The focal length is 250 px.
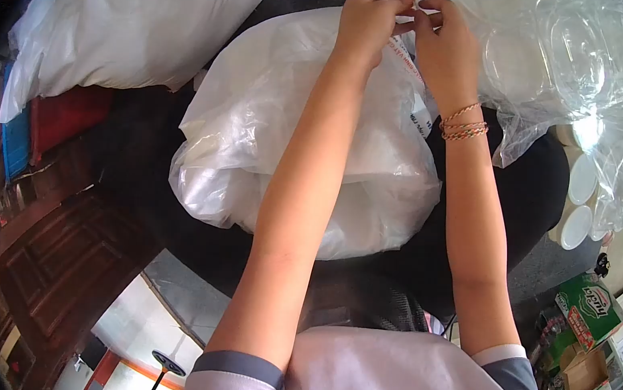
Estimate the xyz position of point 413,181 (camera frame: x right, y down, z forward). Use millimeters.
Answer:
(118, -17, 268)

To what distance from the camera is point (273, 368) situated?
0.16m

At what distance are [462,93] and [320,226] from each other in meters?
0.20

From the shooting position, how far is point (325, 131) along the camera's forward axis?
22.0 cm

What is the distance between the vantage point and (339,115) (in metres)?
0.22

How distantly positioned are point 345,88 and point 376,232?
0.802ft

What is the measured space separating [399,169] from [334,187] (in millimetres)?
75

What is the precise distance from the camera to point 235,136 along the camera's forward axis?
238mm

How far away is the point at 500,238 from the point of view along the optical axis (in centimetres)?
21.0

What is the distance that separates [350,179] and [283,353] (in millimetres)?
197

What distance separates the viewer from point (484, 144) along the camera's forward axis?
20.0 cm

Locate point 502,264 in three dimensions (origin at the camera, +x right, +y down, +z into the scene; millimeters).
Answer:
(218, 77, 211)

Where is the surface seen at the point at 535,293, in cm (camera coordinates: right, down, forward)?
(105.7, 45.6, 73.9)

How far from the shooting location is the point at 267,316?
7.56 inches

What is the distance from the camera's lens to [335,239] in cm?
38.4

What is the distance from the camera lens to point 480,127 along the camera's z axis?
0.19 metres
